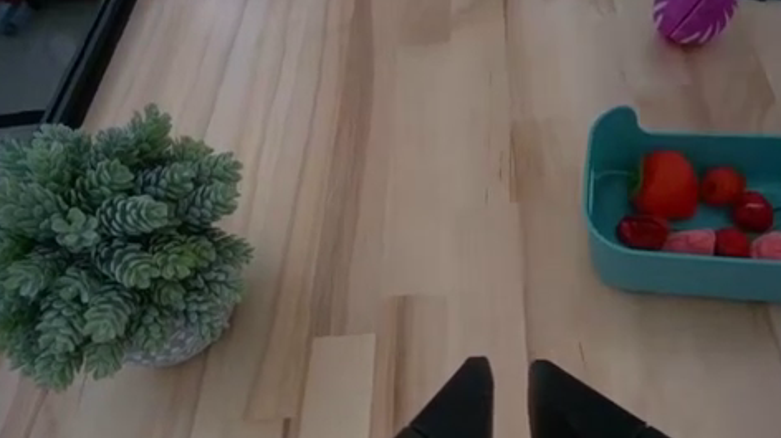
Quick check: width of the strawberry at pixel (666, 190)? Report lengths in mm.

33

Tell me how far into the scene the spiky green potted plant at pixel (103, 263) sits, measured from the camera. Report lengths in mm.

250

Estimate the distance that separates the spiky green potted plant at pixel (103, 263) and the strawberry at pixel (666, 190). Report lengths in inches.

11.9

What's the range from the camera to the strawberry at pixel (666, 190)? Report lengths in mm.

318

